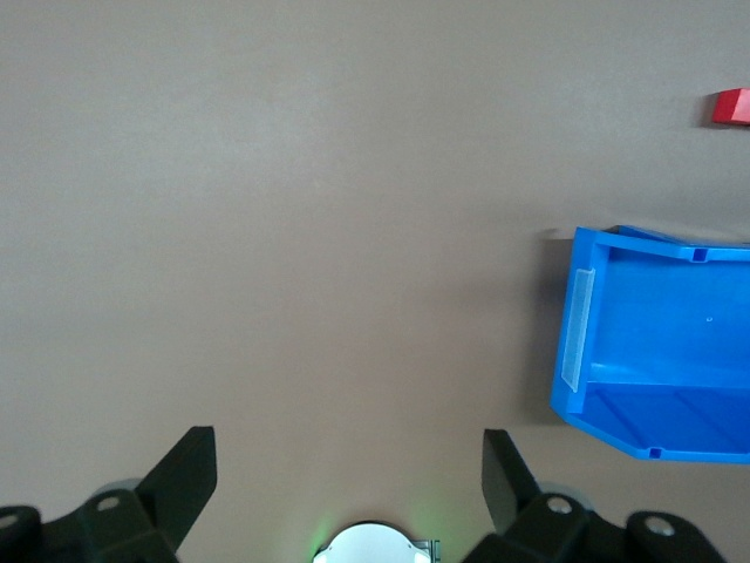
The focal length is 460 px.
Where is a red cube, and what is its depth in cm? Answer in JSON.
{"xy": [733, 104], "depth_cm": 49.5}
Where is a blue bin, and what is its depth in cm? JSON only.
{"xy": [652, 372], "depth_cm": 60.4}
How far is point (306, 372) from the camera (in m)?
0.625
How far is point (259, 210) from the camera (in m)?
0.571
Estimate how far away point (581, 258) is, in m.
0.527
